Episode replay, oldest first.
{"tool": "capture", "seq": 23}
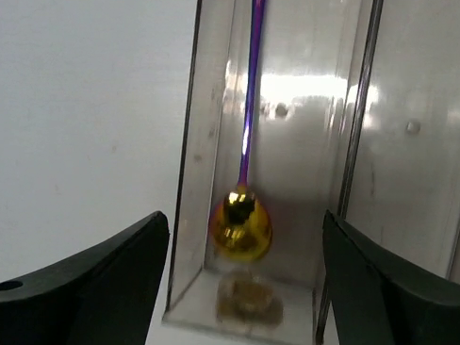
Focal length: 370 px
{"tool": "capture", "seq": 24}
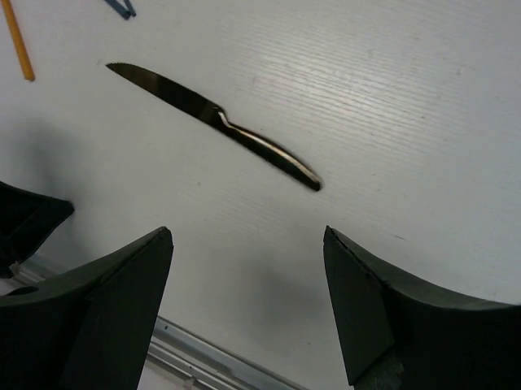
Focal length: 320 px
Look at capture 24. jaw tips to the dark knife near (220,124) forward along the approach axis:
138 mm.
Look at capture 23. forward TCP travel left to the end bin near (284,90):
104 mm.
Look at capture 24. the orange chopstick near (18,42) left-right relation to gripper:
Left.
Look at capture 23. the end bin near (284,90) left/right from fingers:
Right 20 mm.
